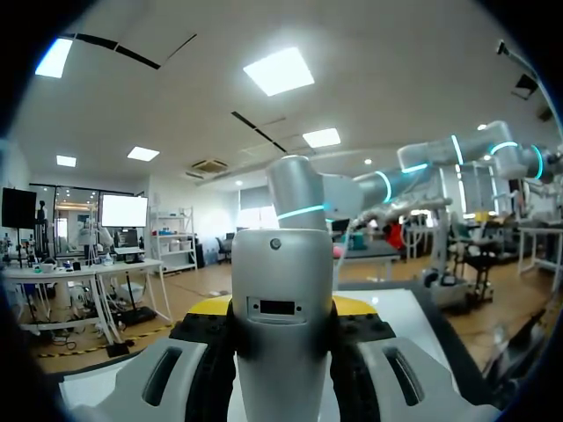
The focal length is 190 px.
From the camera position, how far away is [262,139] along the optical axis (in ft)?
10.40

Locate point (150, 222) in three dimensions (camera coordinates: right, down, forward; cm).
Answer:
(-339.8, 13.6, 380.5)

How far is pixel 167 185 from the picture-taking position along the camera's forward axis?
4298 millimetres

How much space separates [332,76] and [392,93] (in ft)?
2.96

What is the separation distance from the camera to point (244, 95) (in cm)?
190.1

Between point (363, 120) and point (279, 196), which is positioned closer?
point (279, 196)

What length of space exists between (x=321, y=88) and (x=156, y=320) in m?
3.44

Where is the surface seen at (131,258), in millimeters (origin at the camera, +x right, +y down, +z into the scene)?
(-1713, 451, 1507)

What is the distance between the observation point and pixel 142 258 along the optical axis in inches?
63.60

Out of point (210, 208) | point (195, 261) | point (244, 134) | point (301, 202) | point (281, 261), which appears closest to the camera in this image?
point (281, 261)

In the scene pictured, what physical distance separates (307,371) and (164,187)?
211.15 inches

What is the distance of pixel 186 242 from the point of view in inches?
175.27

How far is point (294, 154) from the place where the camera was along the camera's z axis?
3963 millimetres

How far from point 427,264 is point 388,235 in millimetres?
1219

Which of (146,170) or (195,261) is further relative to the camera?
(195,261)

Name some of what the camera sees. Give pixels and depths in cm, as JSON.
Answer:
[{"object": "probe", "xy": [282, 324], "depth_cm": 7.0}]

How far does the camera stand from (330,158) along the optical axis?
4.04 m

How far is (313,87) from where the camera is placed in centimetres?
184.0
